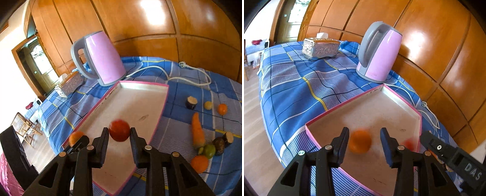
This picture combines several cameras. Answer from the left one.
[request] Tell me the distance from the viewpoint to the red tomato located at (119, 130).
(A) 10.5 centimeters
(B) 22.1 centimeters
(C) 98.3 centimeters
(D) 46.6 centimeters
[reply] A
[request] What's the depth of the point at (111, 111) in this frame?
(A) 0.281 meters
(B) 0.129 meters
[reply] A
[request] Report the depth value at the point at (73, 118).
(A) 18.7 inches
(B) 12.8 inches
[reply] B
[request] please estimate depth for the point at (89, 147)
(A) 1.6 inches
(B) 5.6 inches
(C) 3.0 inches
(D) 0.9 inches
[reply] C
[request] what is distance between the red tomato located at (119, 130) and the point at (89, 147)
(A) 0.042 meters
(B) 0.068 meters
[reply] A
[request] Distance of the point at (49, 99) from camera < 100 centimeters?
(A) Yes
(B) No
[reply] A
